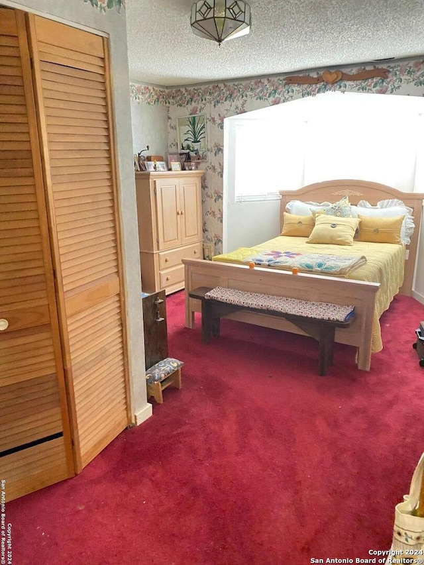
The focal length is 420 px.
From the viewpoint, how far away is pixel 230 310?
329 cm

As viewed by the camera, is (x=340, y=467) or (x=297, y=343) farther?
(x=297, y=343)

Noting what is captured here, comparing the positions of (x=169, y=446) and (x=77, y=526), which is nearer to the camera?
(x=77, y=526)

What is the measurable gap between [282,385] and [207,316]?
2.89 ft

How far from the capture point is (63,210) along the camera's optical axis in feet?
5.81

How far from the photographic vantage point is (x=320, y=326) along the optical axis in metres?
2.86

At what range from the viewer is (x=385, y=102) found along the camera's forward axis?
4.57m

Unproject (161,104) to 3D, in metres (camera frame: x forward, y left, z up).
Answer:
(4.97, 0.59, 2.10)

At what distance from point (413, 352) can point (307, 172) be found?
288cm

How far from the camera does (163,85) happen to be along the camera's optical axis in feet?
15.9

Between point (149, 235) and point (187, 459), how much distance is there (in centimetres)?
266

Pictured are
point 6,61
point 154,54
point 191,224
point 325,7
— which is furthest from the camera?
point 191,224

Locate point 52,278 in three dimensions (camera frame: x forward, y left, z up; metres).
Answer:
(1.75, 0.66, 0.02)

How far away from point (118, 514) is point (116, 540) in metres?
0.12

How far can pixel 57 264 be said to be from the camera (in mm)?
1757

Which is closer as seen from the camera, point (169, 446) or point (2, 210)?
point (2, 210)

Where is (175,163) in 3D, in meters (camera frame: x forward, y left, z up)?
(4.78, 0.41, 1.34)

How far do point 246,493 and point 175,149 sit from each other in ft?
13.8

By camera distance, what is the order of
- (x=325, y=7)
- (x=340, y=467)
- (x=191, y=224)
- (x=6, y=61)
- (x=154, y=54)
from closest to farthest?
(x=6, y=61)
(x=340, y=467)
(x=325, y=7)
(x=154, y=54)
(x=191, y=224)

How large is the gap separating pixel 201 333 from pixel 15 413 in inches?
74.0

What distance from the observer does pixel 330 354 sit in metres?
2.91

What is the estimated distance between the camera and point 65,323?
71.9 inches

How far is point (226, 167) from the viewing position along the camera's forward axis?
4.91 metres
